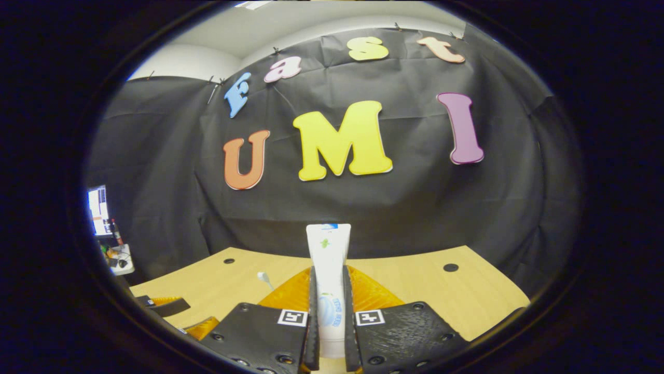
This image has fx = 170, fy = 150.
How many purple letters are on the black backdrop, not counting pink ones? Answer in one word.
One
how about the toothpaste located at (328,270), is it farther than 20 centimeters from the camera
No.
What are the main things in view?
Gripper, white tube, table, toothbrush, black curtain, colourful letters, screen
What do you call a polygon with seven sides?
A heptagon
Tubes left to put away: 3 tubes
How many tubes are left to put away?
There are 3 tubes left to put away.
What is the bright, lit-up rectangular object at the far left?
A screen
